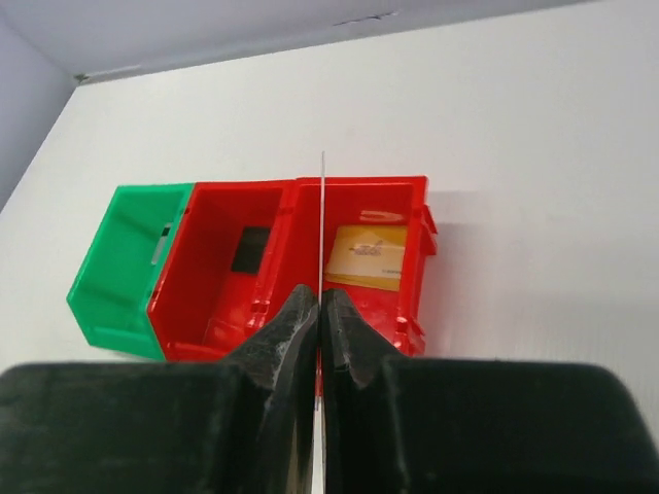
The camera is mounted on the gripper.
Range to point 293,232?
About 35.9 centimeters.

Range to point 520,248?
About 34.6 centimeters.

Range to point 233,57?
About 65.9 centimeters.

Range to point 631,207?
About 32.8 centimeters.

